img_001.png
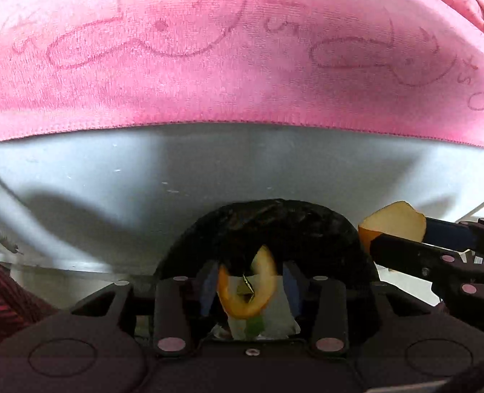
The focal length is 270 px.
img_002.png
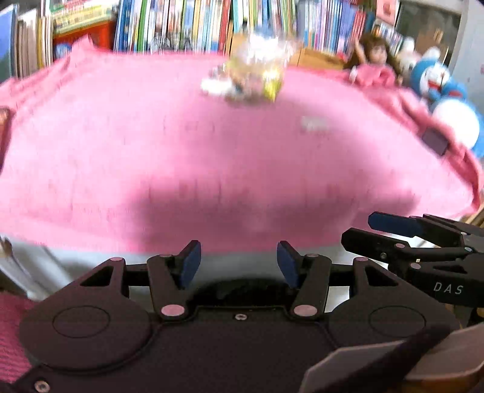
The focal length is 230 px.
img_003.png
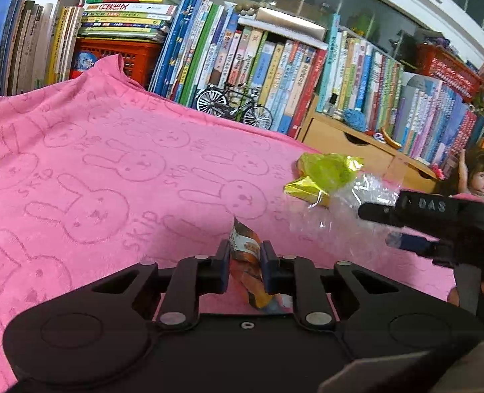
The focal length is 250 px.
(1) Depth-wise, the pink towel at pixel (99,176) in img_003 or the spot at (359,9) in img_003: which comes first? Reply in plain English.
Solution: Of the spot at (359,9) in img_003 and the pink towel at pixel (99,176) in img_003, the one nearer the lens is the pink towel at pixel (99,176) in img_003.
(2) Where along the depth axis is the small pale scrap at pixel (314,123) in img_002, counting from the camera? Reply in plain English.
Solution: Relative to the camera, the small pale scrap at pixel (314,123) in img_002 sits at a depth of 0.321 meters.
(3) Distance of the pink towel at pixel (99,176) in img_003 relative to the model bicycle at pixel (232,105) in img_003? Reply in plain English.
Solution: In the real scene, the model bicycle at pixel (232,105) in img_003 and the pink towel at pixel (99,176) in img_003 are separated by 0.357 meters, point to point.
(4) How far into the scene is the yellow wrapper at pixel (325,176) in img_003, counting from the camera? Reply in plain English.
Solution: The yellow wrapper at pixel (325,176) in img_003 sits 0.356 meters from the camera.
